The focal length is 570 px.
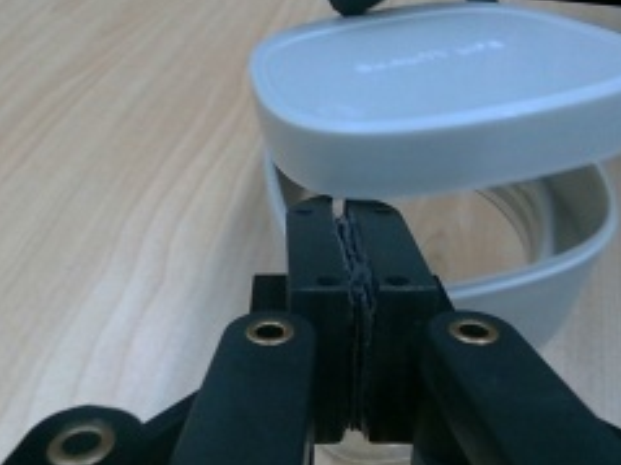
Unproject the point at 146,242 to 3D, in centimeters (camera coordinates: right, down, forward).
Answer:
(-7.5, 0.5, 25.8)

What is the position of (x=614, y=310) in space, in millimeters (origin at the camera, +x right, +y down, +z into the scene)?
(122, 31, 227)

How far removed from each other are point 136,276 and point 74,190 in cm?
7.0

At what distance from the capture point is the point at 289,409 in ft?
0.208

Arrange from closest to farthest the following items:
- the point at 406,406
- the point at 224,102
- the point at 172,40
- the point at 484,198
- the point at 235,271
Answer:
1. the point at 406,406
2. the point at 235,271
3. the point at 484,198
4. the point at 224,102
5. the point at 172,40

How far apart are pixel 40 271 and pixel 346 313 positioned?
207mm

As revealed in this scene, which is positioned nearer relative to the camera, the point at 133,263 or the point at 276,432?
the point at 276,432

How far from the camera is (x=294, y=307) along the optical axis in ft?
0.283

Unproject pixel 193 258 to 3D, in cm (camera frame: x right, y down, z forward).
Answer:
(-5.3, 1.2, 25.1)

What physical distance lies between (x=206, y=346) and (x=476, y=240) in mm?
127

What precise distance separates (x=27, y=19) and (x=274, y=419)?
0.424m

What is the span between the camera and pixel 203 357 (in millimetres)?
219

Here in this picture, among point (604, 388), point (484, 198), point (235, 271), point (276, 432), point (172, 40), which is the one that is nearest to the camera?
point (276, 432)

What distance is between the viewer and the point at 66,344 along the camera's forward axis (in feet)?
0.736

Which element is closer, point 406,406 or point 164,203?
point 406,406

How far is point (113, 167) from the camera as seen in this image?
0.961 ft

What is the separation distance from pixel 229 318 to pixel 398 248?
0.474 ft

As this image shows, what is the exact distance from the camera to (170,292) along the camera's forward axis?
0.785ft

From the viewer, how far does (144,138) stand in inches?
12.07

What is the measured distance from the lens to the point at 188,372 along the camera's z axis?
8.44 inches

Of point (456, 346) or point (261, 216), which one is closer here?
point (456, 346)

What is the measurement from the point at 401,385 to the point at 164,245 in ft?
0.618

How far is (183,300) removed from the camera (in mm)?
237
